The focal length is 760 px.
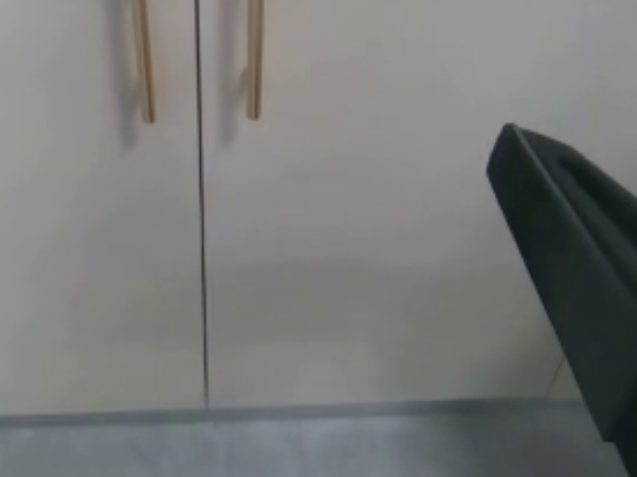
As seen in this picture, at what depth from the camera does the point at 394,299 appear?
82.9 cm

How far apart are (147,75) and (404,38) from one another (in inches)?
7.94

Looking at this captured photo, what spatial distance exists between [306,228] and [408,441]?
449 mm

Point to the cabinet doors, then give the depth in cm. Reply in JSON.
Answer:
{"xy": [198, 158], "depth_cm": 64.5}

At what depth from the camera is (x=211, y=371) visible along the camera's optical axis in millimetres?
876

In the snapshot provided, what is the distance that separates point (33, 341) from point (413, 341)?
0.425 metres

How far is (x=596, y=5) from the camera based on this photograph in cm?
60.9

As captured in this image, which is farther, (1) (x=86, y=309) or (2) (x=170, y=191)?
(1) (x=86, y=309)

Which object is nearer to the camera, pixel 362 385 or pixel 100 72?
pixel 100 72

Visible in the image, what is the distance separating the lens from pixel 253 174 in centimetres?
66.9

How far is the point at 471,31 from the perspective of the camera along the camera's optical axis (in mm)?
603

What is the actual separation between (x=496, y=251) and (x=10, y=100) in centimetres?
49.4

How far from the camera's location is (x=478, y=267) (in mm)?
812

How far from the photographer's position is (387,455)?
103.9cm

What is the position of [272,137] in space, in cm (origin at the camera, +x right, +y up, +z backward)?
(-4.1, 8.6, -64.2)

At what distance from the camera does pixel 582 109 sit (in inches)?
26.82

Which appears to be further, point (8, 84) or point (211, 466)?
point (211, 466)

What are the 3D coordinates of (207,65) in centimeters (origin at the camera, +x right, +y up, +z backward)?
(-8.8, 13.6, -58.0)
